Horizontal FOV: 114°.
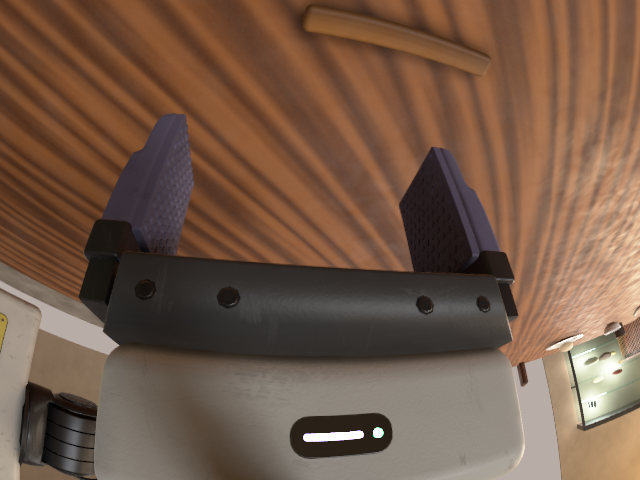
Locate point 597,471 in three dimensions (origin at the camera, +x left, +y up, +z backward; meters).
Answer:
(-5.429, -4.529, -3.430)

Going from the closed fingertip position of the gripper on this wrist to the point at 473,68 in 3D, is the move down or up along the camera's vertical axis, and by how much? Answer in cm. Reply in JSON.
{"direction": "up", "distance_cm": 11.2}

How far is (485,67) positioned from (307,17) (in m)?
0.15

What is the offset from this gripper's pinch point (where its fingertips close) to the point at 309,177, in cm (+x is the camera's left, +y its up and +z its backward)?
(0.6, 3.7, -22.1)

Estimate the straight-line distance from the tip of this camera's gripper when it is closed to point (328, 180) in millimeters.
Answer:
229

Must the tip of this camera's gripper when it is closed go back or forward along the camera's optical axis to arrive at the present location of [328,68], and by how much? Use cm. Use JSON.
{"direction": "forward", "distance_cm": 11.3}

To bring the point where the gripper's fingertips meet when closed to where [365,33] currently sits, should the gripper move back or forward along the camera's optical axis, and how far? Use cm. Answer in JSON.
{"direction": "forward", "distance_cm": 7.6}

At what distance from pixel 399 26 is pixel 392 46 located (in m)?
0.02

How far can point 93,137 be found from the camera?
271mm

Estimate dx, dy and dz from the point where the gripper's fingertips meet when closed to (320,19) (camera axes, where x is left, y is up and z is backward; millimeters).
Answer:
(-6, 126, -66)

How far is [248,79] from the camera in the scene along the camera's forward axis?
0.803ft

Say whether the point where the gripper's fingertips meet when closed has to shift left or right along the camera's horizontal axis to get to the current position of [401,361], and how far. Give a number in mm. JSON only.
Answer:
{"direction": "right", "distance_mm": 22}

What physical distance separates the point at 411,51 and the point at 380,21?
1.39 inches

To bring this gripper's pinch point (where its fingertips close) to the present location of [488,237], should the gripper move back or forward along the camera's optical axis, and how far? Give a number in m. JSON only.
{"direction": "back", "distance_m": 0.031}

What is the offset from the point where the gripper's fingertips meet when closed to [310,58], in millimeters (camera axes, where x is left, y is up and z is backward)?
(2, 115, -105)

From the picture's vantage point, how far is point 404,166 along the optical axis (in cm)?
33.8

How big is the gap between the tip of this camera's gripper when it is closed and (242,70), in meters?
0.17

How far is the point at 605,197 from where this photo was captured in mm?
383

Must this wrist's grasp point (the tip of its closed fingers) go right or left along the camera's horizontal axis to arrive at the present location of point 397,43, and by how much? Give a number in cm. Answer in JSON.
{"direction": "right", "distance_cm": 6.4}

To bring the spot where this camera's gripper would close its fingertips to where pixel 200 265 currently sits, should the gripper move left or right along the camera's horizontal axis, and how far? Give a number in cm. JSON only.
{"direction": "left", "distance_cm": 2.0}
